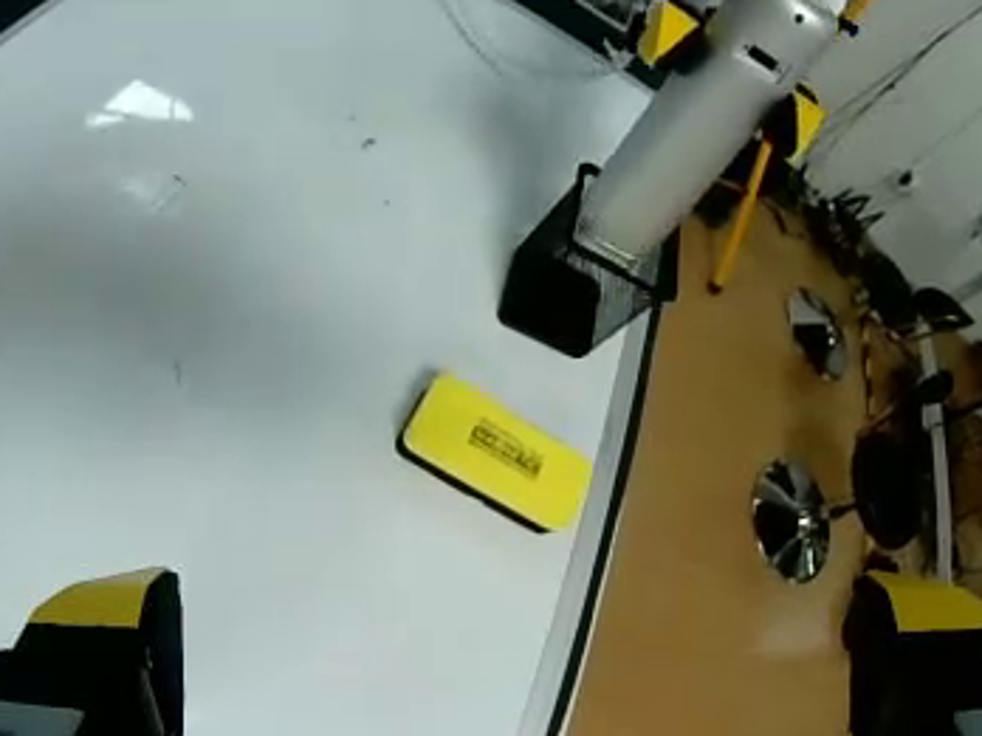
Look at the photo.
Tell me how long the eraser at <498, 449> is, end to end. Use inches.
5 in.
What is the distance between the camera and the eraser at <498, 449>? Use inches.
13 in.
